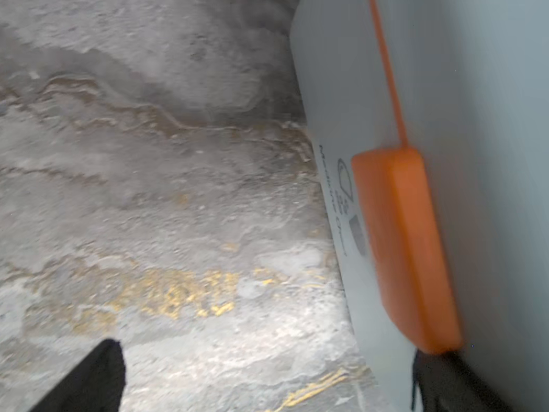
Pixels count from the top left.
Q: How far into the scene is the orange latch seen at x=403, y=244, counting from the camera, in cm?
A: 8.0 cm
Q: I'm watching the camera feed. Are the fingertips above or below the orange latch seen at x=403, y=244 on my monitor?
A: below
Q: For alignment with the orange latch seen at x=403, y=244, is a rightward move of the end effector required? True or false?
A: true
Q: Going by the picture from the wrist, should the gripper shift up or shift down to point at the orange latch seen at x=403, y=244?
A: up
